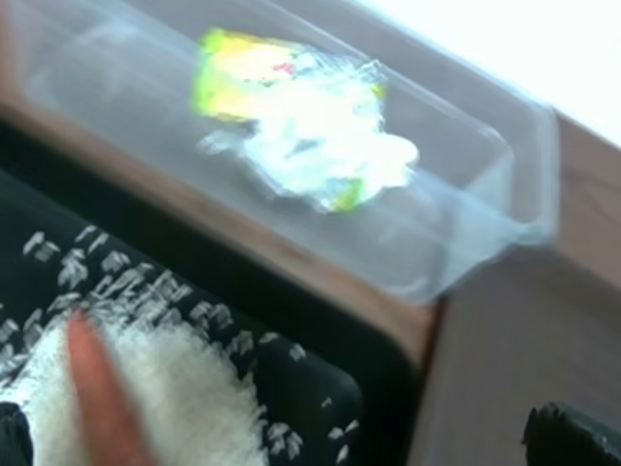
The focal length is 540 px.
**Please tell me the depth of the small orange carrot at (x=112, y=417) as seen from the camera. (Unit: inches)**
~8.4 in.

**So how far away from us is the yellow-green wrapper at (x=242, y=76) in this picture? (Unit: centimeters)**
~25.6 cm.

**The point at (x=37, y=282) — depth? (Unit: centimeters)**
~25.4 cm.

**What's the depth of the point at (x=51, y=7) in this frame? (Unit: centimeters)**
~25.4 cm.

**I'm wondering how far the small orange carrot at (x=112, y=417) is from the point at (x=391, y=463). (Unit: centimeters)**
~13.5 cm.

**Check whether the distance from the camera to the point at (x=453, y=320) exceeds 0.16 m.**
Yes.

